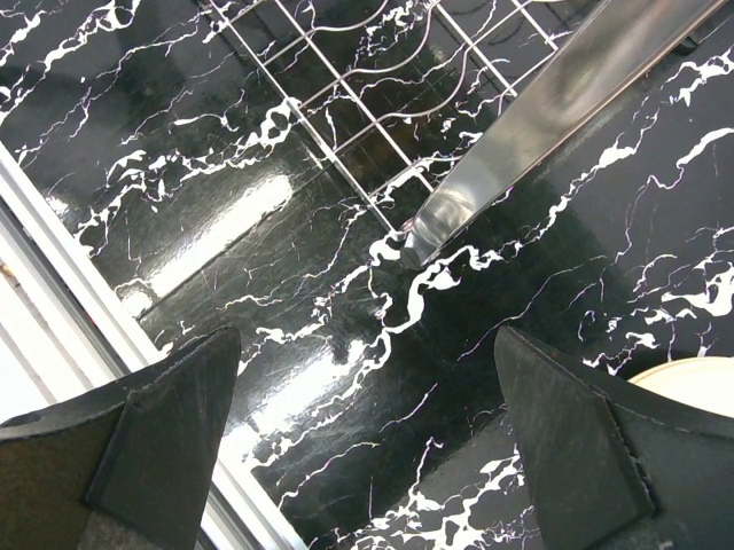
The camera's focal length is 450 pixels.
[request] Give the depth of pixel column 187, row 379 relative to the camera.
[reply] 4.2 inches
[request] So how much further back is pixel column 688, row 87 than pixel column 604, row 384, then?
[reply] 9.4 inches
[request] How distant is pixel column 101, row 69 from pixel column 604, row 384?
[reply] 16.3 inches
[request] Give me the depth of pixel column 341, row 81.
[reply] 13.5 inches
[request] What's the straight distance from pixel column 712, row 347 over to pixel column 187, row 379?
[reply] 14.2 inches
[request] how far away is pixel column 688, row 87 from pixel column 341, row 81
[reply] 10.2 inches
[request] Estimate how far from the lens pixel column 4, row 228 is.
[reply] 13.7 inches
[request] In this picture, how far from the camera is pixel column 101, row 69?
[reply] 13.9 inches
